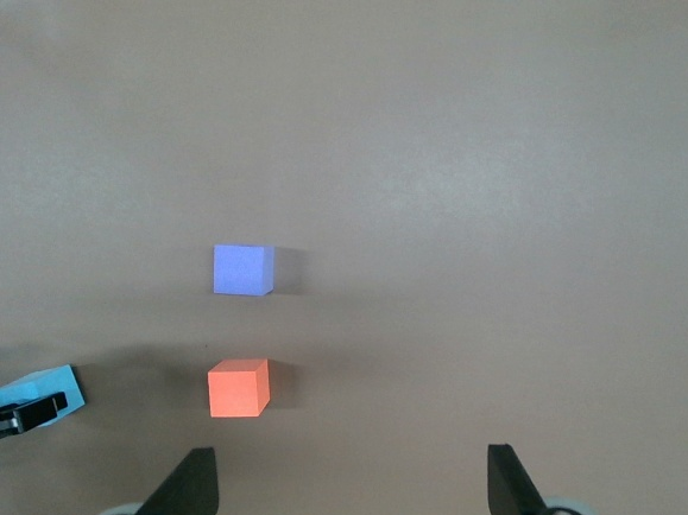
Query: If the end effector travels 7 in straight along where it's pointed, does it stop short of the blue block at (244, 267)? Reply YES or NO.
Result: YES
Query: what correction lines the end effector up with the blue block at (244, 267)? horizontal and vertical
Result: left: 6.0 in / up: 1.5 in
